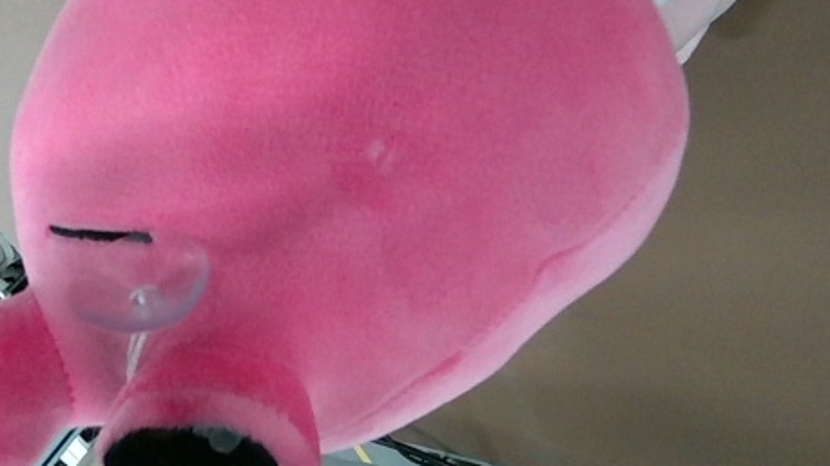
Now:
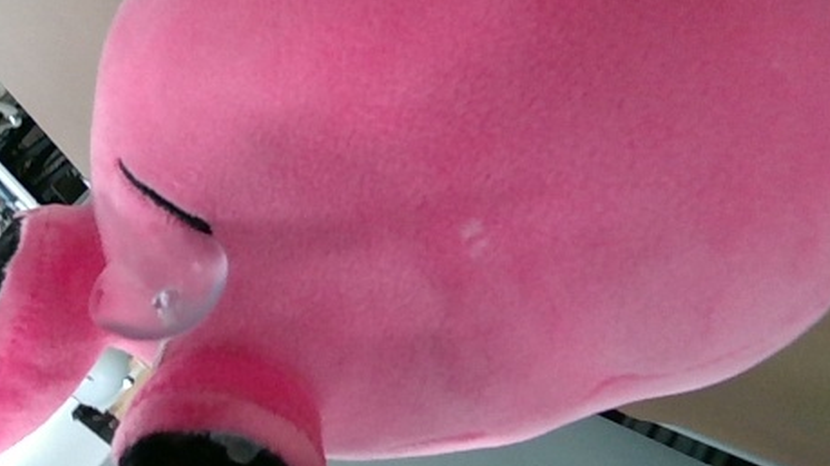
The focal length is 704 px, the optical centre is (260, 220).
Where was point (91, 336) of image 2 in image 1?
moved
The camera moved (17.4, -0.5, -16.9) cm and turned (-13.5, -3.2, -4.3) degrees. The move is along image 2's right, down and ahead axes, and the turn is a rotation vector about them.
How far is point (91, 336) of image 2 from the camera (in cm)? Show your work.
Match in image 1: it moved, so can't triangulate
Depth ~ 13.2 cm
